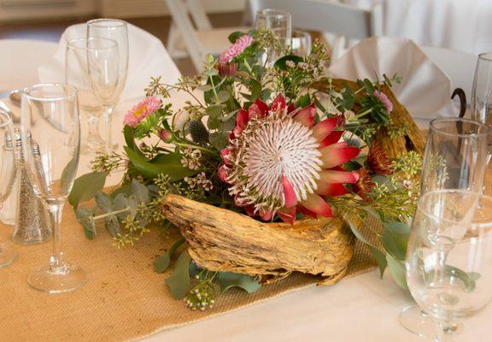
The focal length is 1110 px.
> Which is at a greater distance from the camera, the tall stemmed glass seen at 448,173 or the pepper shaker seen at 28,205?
Probably the pepper shaker.
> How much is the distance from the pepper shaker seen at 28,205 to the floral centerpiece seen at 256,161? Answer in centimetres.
Looks like 32.8 centimetres.
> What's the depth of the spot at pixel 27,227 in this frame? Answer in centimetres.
131.6 centimetres, roughly.
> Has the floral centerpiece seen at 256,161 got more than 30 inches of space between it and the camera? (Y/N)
Y
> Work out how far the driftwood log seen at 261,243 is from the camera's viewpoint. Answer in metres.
It's roughly 1.137 metres from the lens.
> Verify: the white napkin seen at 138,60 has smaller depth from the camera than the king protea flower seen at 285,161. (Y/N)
N
